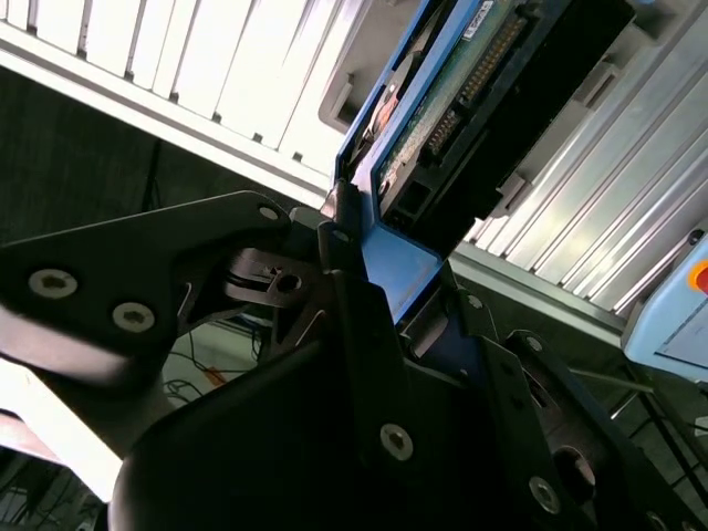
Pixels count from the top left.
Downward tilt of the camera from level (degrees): 58
